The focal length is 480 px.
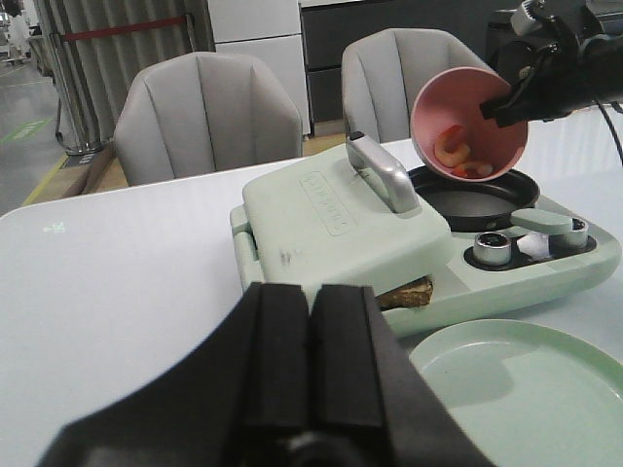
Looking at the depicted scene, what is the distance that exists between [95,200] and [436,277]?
0.643 metres

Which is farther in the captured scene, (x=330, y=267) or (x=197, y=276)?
(x=197, y=276)

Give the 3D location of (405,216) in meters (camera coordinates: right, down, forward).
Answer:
(0.082, 0.004, 0.423)

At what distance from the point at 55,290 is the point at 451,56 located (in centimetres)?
120.5

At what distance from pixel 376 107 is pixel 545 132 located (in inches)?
20.95

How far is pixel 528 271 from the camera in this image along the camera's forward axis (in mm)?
441

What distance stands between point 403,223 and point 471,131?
0.733 ft

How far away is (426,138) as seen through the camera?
0.567 meters

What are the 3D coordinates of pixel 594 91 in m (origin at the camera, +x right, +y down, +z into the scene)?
(0.257, -0.110, 0.440)

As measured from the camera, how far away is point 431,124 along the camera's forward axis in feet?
1.882

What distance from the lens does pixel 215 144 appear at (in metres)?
1.349

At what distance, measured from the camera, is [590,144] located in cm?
86.9

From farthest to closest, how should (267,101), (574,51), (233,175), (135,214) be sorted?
(267,101) → (233,175) → (135,214) → (574,51)

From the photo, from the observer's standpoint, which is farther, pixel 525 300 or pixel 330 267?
pixel 525 300

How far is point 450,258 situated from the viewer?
15.92 inches

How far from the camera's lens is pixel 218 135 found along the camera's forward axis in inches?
52.82

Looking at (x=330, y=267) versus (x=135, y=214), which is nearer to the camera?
(x=330, y=267)

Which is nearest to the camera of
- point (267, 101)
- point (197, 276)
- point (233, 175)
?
point (197, 276)

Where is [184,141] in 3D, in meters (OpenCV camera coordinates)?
(-0.351, -0.193, 1.314)

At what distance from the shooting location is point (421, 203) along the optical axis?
0.433 meters

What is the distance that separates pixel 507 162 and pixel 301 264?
0.272 metres

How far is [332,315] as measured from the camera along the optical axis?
102mm

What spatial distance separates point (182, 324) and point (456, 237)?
30.7 centimetres
